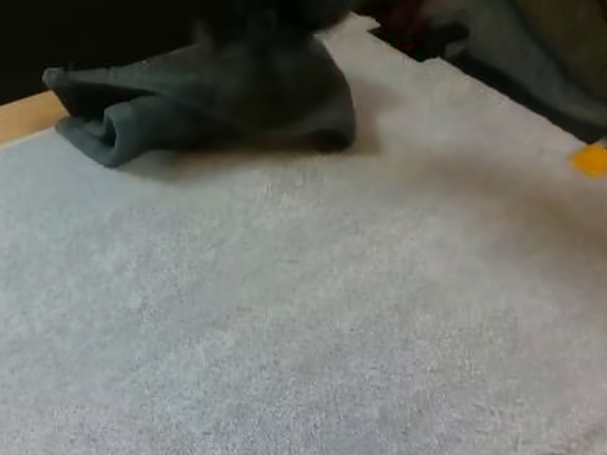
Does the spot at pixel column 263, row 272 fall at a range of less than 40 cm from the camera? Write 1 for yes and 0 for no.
0
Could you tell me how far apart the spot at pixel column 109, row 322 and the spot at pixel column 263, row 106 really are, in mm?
235 mm
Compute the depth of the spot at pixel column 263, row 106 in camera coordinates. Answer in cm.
72.9 cm
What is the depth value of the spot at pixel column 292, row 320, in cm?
58.9 cm
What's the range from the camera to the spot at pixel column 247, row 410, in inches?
20.8 in
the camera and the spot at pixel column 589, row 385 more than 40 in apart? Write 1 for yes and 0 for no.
0
